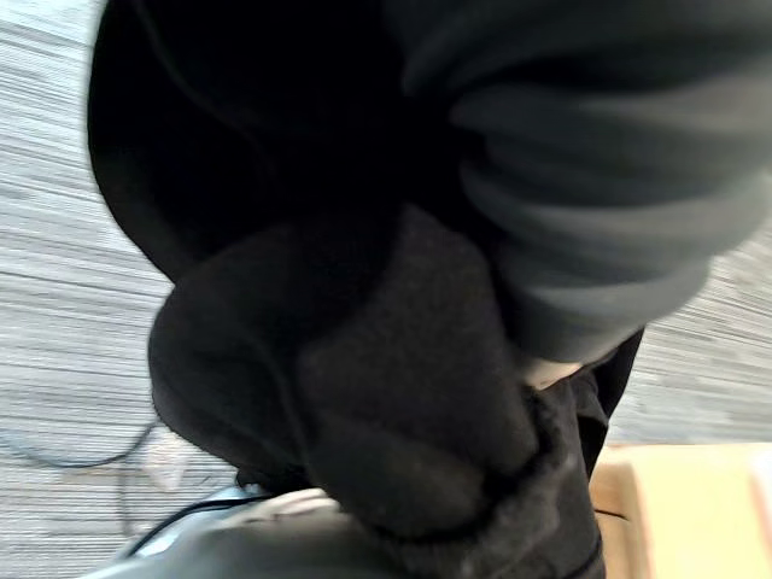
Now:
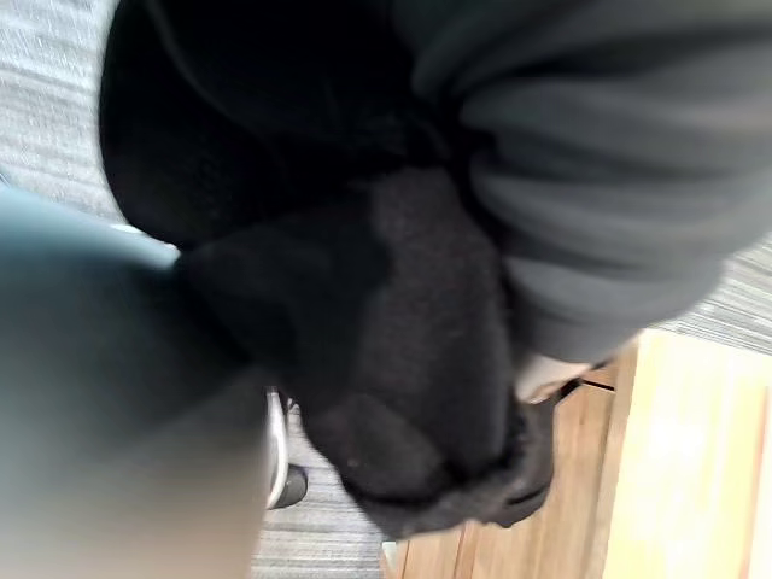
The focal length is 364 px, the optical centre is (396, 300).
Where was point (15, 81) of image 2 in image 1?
out of view
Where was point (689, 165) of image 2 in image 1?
on the gripper
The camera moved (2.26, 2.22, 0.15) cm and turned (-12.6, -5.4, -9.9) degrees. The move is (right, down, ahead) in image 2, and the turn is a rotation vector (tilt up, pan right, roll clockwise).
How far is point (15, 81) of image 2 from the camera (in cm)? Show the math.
Match in image 1: out of view, so can't triangulate
Depth ≈ 50.3 cm
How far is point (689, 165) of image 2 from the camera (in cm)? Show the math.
Match in image 1: it moves with the camera, so can't triangulate
Depth ≈ 4.9 cm
